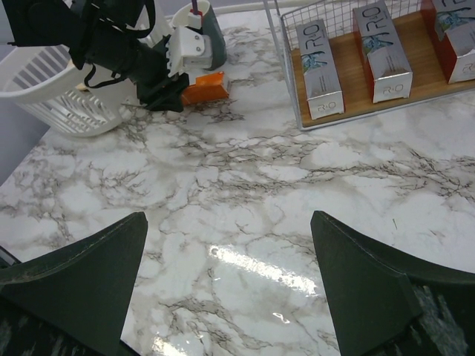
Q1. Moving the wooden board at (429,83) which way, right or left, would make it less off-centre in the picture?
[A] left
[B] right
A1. [A] left

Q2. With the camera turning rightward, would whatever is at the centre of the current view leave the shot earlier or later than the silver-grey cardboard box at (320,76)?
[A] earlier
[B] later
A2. [A] earlier

